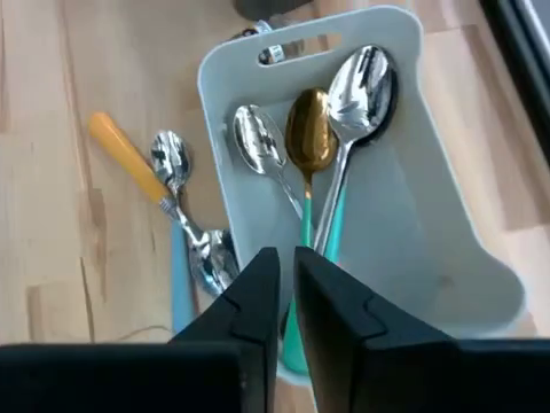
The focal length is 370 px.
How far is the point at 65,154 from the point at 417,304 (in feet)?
0.946

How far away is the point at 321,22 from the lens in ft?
0.761

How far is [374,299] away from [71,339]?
10.23 inches

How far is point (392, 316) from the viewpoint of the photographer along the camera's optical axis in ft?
0.222

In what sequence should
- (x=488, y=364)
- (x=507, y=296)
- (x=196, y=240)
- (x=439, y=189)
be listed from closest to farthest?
(x=488, y=364), (x=507, y=296), (x=439, y=189), (x=196, y=240)

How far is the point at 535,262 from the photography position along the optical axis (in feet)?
0.905

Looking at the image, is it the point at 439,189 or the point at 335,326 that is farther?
the point at 439,189

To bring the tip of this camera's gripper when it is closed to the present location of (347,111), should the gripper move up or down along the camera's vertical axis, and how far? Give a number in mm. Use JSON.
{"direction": "up", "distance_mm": 81}

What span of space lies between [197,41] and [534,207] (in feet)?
0.967

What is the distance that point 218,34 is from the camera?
1.032 feet

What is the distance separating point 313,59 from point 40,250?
24.3 centimetres

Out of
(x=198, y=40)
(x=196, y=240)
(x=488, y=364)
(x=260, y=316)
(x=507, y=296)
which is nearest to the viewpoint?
(x=488, y=364)

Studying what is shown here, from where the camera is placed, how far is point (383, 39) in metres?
0.249

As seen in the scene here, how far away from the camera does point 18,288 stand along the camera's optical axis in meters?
0.266

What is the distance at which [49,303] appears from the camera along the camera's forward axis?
265 millimetres

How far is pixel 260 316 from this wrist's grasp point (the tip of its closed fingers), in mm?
43

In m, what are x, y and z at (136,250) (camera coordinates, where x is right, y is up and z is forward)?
(-0.103, -0.033, 0.274)

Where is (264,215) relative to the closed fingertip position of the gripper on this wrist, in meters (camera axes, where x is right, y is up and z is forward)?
(-0.014, 0.012, 0.167)

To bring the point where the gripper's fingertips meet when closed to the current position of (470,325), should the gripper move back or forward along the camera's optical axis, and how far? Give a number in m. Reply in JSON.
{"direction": "forward", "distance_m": 0.115}

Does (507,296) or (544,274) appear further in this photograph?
(544,274)

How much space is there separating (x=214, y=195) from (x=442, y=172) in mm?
158

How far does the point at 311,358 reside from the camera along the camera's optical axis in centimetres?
9.0

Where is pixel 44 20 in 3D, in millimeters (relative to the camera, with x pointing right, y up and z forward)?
(-204, 164, 317)

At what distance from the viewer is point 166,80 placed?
0.305 m

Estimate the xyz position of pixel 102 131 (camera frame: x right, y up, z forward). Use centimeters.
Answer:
(-13.6, 5.9, 28.7)

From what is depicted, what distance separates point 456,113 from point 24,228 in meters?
0.348

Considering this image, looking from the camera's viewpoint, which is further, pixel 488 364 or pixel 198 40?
pixel 198 40
